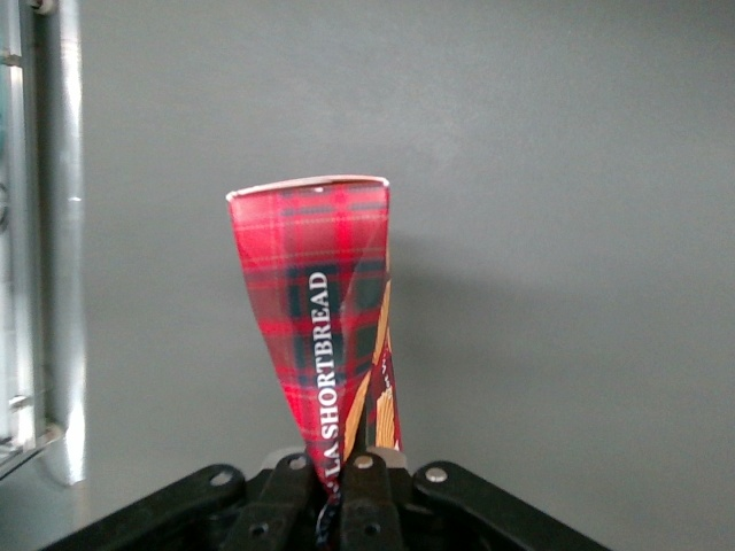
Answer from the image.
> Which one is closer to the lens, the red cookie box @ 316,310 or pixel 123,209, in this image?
the red cookie box @ 316,310
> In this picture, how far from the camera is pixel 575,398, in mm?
385 mm
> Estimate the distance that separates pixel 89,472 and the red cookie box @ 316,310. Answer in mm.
452 mm
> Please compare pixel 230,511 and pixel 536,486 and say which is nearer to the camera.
pixel 230,511
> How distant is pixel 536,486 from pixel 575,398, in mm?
91 mm
